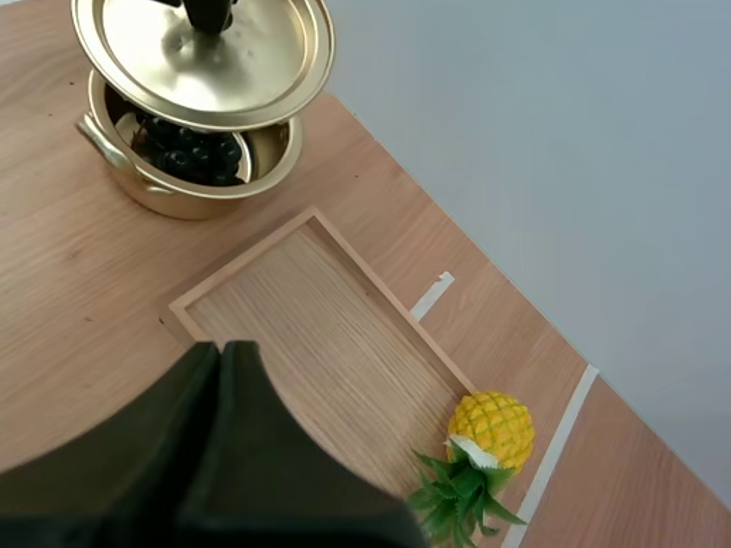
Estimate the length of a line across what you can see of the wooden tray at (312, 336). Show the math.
Physical size: about 19.4 cm
Opposite edges: (239, 255), (412, 451)
Size in pixels = sqrt((412 - 239)^2 + (451 - 255)^2) = 261 px
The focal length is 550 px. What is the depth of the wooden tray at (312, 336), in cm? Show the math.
Distance from the camera = focal length * physical size / size in pixels = 550 * 19.4 / 261 = 40.9 cm
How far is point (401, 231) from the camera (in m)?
0.53
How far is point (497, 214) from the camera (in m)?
0.53
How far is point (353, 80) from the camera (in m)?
0.57
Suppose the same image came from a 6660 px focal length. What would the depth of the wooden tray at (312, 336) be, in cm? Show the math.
Distance from the camera = focal length * physical size / size in pixels = 6660 * 19.4 / 261 = 495.0 cm
